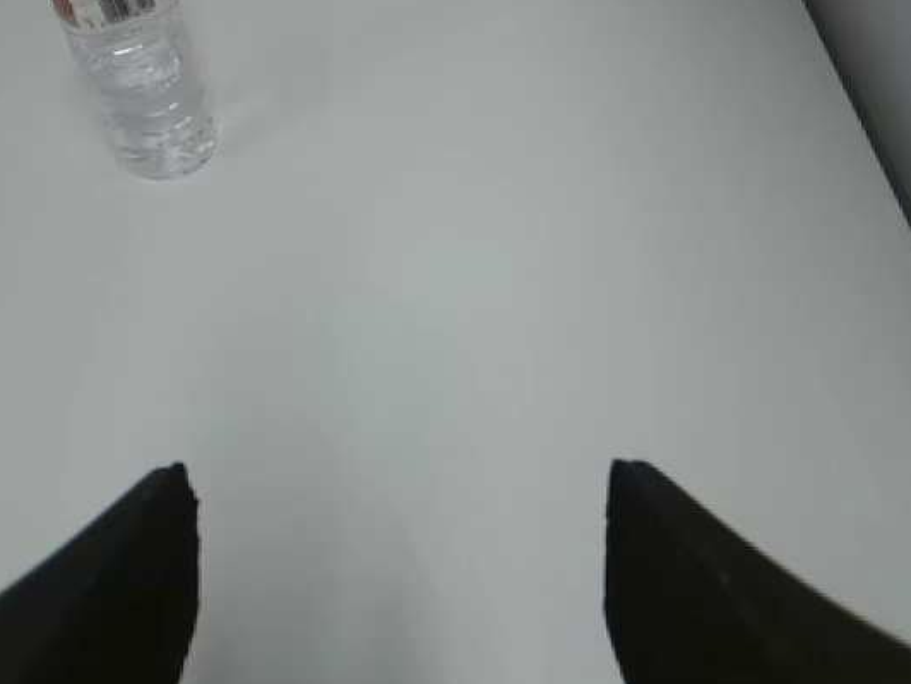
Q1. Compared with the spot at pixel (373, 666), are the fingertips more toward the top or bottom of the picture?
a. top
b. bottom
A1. a. top

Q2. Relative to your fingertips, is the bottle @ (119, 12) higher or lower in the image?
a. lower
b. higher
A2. b. higher

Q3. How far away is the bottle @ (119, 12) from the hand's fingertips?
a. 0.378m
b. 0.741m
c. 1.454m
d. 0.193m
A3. a. 0.378m

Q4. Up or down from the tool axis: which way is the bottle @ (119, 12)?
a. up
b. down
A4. a. up

